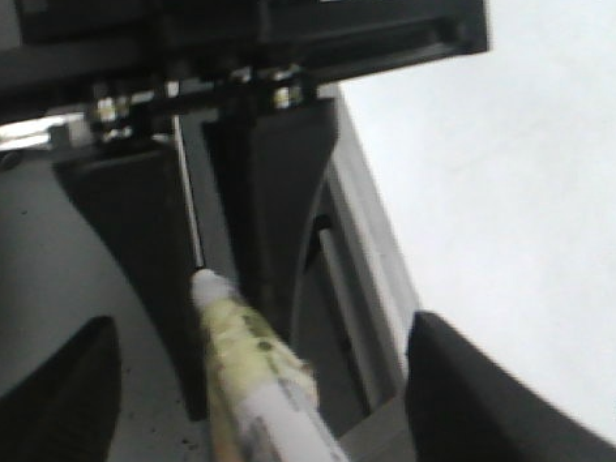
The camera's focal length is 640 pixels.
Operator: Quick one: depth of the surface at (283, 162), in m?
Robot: About 0.139 meters.
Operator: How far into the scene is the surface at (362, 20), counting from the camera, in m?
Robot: It's about 0.144 meters away.
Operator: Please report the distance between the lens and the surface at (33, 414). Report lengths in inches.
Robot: It's about 3.1 inches away.
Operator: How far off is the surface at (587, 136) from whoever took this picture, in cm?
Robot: About 32.3 centimeters from the camera.
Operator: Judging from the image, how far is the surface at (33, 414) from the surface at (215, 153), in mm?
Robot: They're about 92 millimeters apart.
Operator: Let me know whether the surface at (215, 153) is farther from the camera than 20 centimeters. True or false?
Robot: False
